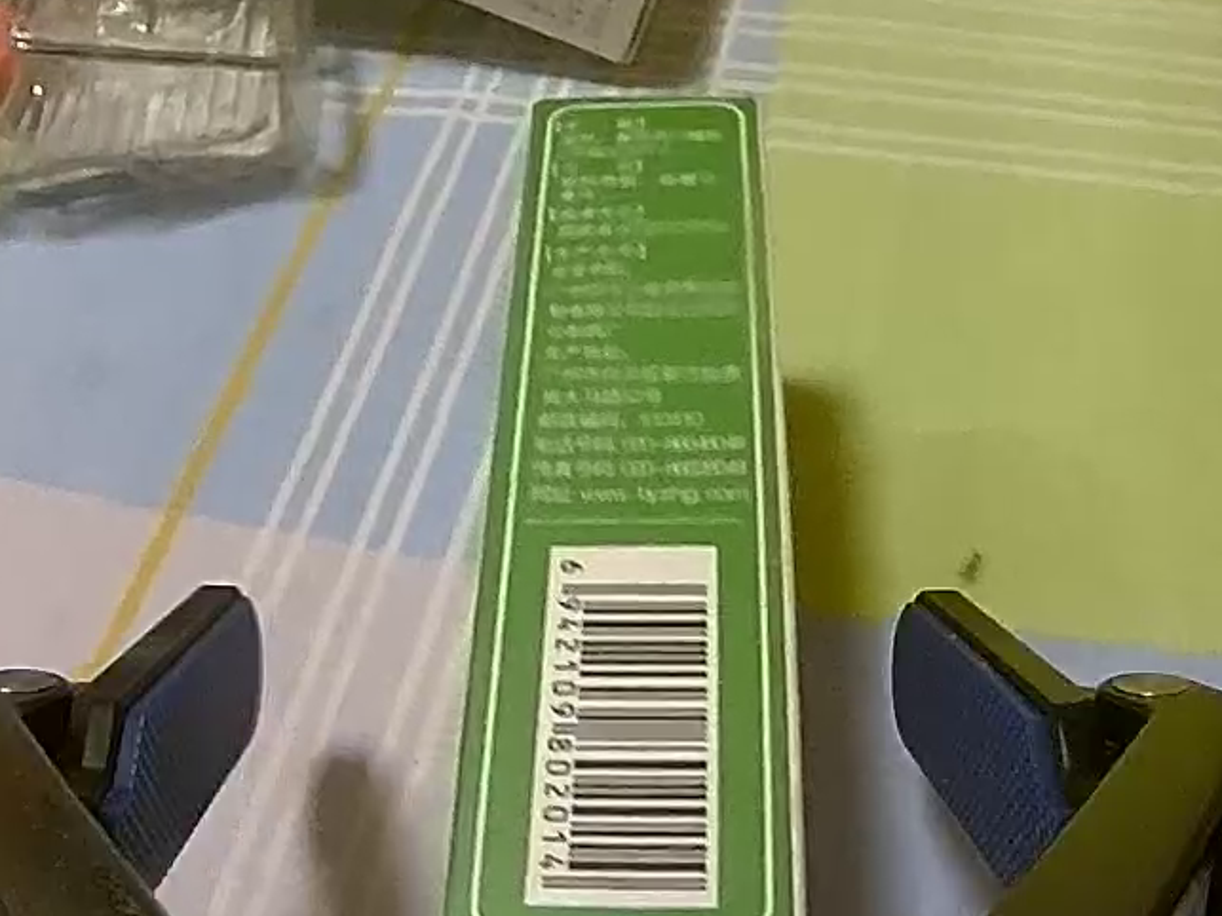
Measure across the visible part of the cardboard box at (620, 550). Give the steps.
Actual size ≈ 2.9 cm
Endpoints: (483, 552), (787, 549)
Size in the image = √((787 - 483)² + (552 - 549)²) = 304 px
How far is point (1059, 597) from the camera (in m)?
0.188
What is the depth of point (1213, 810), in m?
0.076
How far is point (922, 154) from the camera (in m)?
0.254
